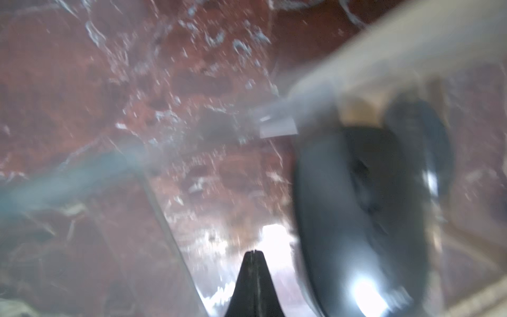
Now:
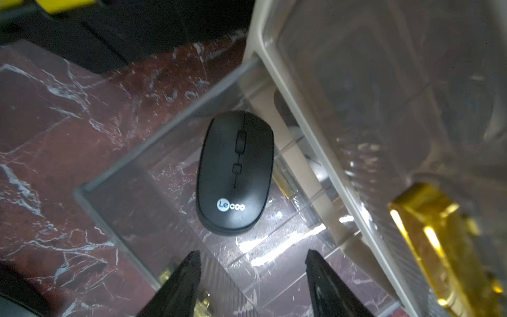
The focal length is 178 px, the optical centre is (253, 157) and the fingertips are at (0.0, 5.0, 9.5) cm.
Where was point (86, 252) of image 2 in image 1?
[27, 209]
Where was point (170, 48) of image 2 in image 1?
out of view
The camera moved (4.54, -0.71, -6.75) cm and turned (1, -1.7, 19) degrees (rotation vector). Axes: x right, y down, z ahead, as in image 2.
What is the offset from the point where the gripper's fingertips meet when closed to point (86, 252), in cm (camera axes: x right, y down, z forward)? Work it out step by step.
Match in image 1: (27, 209)
Lens distortion: small, but non-square pixels can throw off triangulation
Depth ≈ 22.4 cm
Right of the camera ≈ -21.1 cm
Down from the camera ≈ 11.2 cm
From the fingertips = (right, down, depth) − fingertips = (-21.1, 11.2, 22.4) − (0.0, 5.0, 9.5) = (-21.1, 6.2, 12.9) cm
If I closed now, would that point be between the fingertips? no
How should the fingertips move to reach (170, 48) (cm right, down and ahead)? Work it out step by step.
Match in image 1: out of view, so can't triangulate
Depth ≈ 21.9 cm
Right of the camera ≈ -10.3 cm
Down from the camera ≈ -12.7 cm
From the fingertips = (right, down, depth) − fingertips = (-10.3, -12.7, 21.9) − (0.0, 5.0, 9.5) = (-10.3, -17.7, 12.4) cm
If I closed now, would that point be between the fingertips? no
